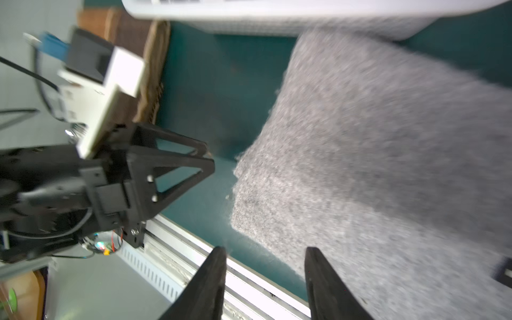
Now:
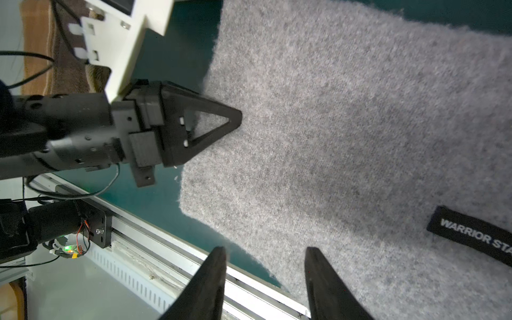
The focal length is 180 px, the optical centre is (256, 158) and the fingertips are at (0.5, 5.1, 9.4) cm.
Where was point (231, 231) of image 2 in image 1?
[284, 253]
